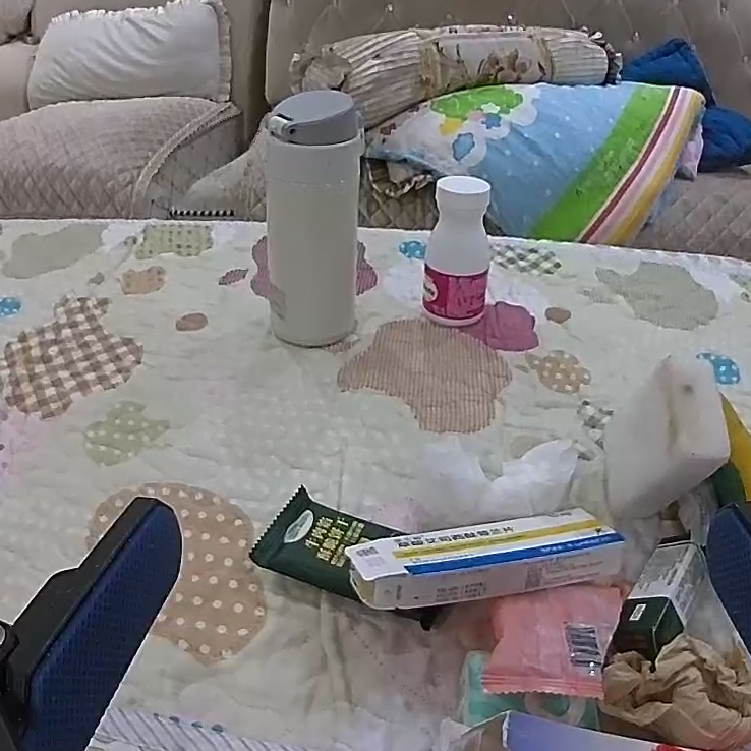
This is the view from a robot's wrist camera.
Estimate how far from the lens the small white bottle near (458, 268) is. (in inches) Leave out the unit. 18.1
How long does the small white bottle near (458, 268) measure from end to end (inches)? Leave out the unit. 4.4
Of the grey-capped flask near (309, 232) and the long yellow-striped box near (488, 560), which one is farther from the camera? grey-capped flask
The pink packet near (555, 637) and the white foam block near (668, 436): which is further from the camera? white foam block
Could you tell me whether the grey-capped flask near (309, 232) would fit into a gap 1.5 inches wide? no
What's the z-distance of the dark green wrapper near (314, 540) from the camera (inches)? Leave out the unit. 11.5
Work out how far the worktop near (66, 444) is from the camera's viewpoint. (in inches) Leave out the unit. 13.2
